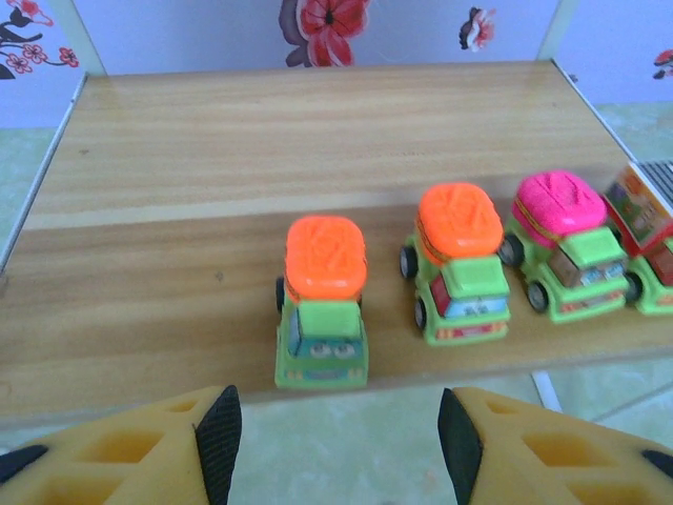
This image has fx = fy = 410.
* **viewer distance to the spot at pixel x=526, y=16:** 422 millimetres
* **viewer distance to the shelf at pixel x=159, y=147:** 205 millimetres
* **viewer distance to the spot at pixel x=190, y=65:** 422 millimetres
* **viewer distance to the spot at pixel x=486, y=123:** 225 millimetres
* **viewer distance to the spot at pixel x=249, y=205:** 184 millimetres
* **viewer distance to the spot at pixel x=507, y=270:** 166 millimetres
